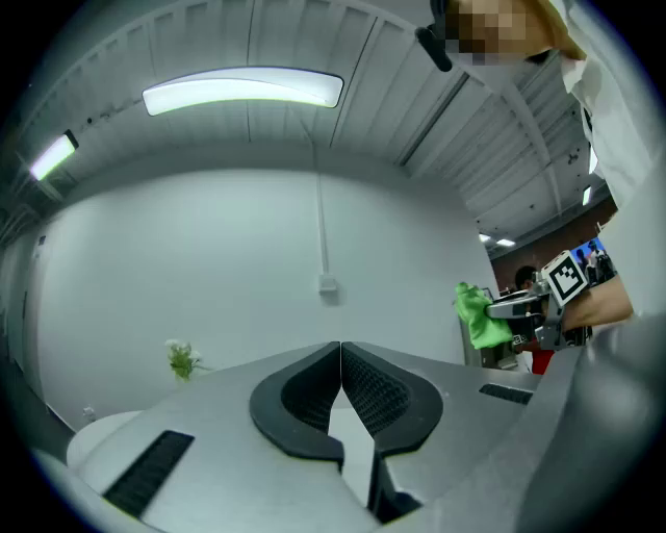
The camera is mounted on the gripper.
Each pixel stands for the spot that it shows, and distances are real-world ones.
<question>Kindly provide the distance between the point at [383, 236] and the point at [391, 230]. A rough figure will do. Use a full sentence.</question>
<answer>From the point at [383, 236] to the point at [391, 230] it is 10 centimeters.</answer>
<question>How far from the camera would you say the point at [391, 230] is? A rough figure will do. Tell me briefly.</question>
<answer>The depth of the point at [391, 230] is 105 centimeters.</answer>
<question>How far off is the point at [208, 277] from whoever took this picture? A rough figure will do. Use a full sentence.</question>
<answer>The range from the camera to the point at [208, 277] is 65 centimeters.</answer>
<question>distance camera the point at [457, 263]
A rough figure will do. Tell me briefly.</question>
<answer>The depth at the point at [457, 263] is 116 centimeters.</answer>
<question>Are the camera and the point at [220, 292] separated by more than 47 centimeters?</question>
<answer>Yes.</answer>
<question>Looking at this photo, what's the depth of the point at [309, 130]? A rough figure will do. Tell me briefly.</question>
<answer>The depth of the point at [309, 130] is 104 centimeters.</answer>
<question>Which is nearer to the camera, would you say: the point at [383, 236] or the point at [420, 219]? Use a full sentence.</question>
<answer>From the camera's viewpoint, the closer of the point at [383, 236] and the point at [420, 219] is the point at [383, 236].</answer>
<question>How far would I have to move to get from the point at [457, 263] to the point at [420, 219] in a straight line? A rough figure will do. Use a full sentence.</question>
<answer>The point at [457, 263] and the point at [420, 219] sit about 50 centimeters from each other.</answer>
